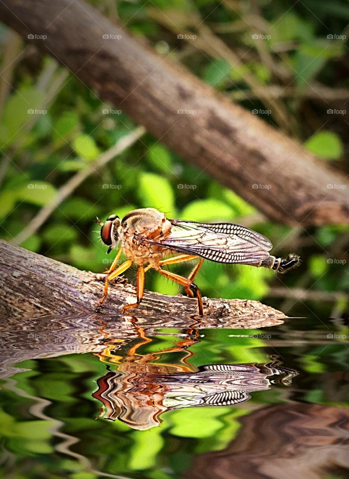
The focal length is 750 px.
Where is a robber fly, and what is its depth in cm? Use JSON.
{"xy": [184, 241], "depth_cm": 8.9}
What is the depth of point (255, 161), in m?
0.12
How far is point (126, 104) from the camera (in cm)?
12.3
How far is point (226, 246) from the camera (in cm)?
8.9
